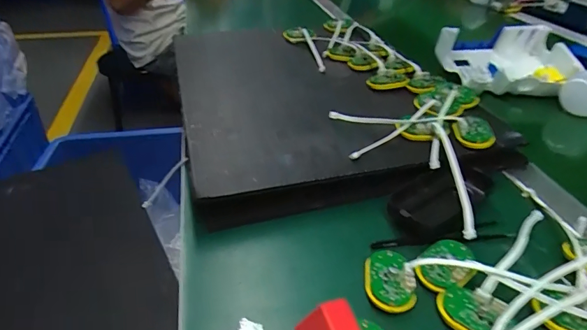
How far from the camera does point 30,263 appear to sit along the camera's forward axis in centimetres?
58.1

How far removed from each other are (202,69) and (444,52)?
576 mm

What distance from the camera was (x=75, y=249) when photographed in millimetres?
590

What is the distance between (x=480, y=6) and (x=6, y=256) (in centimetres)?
111.2

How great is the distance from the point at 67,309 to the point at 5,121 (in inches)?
43.67

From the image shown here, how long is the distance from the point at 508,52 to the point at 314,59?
1.049ft

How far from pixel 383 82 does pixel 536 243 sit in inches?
10.18

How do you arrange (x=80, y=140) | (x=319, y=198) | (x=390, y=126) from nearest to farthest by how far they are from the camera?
(x=319, y=198), (x=390, y=126), (x=80, y=140)

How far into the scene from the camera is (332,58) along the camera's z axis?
58.7cm

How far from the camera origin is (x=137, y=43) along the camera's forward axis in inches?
55.51

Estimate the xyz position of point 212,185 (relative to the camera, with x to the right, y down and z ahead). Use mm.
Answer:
(-75, 19, 363)

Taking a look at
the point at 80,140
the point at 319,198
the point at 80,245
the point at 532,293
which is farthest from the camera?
the point at 80,140

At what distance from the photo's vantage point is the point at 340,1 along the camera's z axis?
1.758 meters

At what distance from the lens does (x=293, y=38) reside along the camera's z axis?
648 mm

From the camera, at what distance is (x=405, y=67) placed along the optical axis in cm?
54.8

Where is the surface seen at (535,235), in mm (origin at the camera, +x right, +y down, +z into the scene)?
(218, 63, 355)

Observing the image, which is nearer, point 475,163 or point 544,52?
point 475,163

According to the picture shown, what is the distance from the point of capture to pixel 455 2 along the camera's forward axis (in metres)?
1.501

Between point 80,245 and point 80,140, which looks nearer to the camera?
point 80,245

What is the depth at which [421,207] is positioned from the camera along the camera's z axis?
0.383m

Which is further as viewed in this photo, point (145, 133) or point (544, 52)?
point (145, 133)

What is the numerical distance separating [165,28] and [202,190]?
3.546 ft

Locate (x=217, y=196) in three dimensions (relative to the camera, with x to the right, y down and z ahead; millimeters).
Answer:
(-67, 28, 351)
